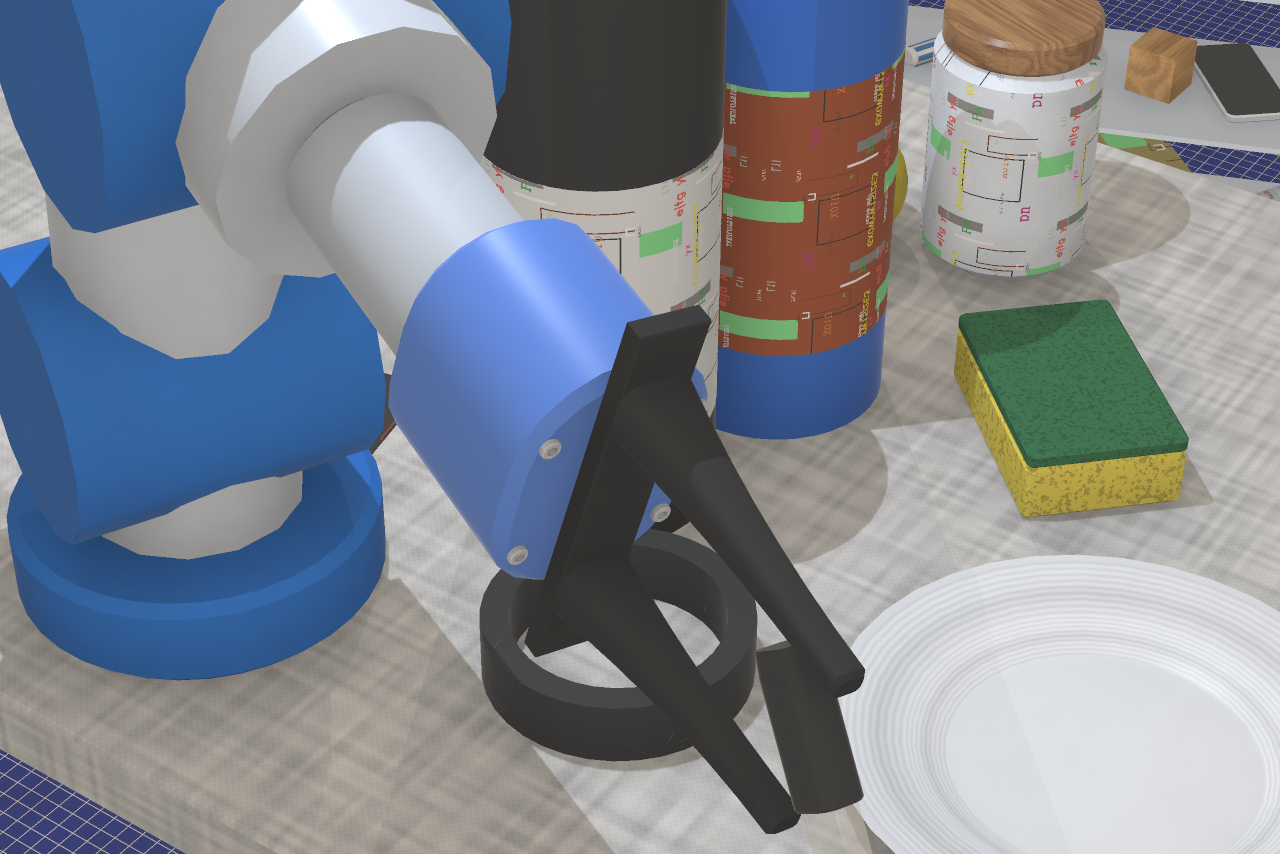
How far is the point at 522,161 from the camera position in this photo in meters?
0.88

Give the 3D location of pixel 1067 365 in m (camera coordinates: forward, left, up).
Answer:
(1.014, -0.166, 0.024)

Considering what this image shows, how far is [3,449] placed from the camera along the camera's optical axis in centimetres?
101.8

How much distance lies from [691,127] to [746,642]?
176mm

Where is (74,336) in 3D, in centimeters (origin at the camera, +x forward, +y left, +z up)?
(84.4, 18.2, 2.9)

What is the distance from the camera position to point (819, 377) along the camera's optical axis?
1.01 metres

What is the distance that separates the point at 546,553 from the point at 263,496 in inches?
13.15

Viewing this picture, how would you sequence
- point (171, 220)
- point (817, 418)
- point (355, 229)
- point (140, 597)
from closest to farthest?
point (355, 229), point (171, 220), point (140, 597), point (817, 418)

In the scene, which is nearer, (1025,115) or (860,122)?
(860,122)

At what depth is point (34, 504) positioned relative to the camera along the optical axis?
0.94 meters

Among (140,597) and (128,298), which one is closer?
(128,298)

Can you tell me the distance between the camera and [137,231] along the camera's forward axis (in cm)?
81.9

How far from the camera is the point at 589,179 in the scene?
2.873 ft

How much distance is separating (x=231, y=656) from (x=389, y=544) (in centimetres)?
9.1

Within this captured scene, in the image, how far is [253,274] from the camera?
2.789ft

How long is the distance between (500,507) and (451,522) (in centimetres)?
40.9

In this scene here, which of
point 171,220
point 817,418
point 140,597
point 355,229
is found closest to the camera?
point 355,229

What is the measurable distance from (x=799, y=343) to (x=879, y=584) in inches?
4.04

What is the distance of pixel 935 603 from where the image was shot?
3.033 feet

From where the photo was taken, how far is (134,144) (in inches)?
25.10

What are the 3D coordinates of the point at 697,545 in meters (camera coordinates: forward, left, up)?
(0.935, -0.021, -0.042)

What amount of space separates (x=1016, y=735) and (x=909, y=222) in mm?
330
